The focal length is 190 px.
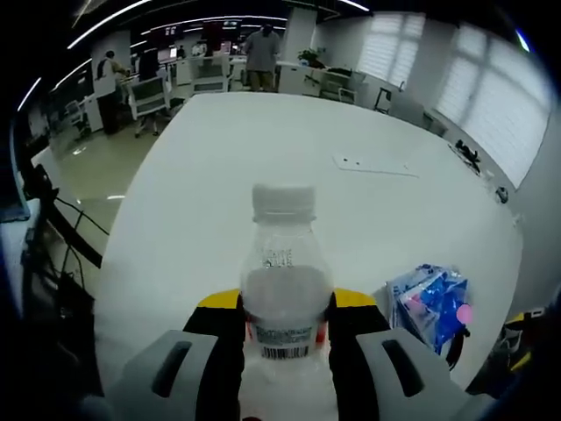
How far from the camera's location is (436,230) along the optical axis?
0.325 meters

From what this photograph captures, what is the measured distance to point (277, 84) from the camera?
2.434 meters

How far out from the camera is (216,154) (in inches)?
14.65

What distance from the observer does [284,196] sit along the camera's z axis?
0.092 metres

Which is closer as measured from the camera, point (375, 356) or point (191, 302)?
point (375, 356)

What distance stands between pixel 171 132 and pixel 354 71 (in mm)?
3291

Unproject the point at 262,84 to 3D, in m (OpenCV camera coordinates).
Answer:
(-0.357, -1.854, 2.304)

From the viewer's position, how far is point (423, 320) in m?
0.150

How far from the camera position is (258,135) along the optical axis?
0.446 m

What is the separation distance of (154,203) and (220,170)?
0.141 metres

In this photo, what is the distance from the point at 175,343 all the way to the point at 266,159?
1.210 feet

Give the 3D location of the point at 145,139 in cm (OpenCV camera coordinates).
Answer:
(-181.8, -91.6, 177.7)

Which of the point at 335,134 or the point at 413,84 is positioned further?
the point at 413,84

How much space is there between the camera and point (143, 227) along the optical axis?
0.233 m

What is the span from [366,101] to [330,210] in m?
3.165

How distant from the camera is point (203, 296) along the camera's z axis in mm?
191

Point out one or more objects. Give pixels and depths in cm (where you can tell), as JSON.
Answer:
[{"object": "white table", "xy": [263, 150], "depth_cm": 40.2}, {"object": "blue packet", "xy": [429, 303]}, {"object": "clear water bottle", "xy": [284, 298]}]

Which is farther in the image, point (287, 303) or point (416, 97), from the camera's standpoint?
point (416, 97)
